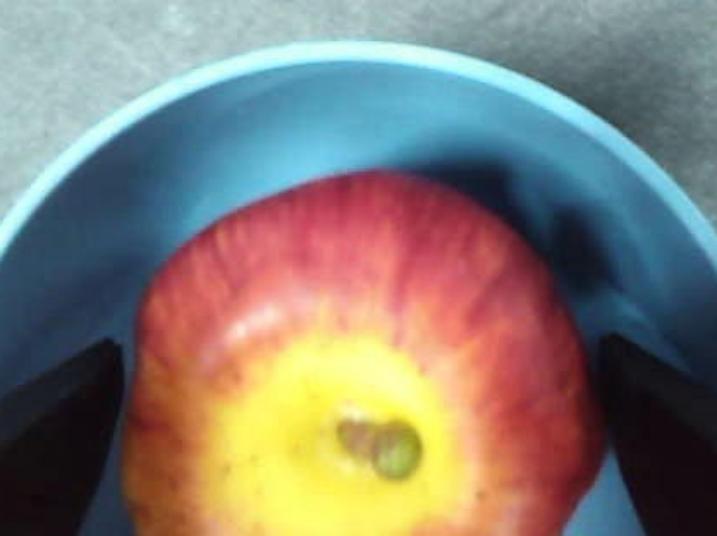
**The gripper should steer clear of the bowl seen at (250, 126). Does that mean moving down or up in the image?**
down

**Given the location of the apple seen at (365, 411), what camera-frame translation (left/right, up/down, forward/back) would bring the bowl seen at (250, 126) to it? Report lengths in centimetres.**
right by 1.9 cm, down by 3.8 cm, back by 3.0 cm

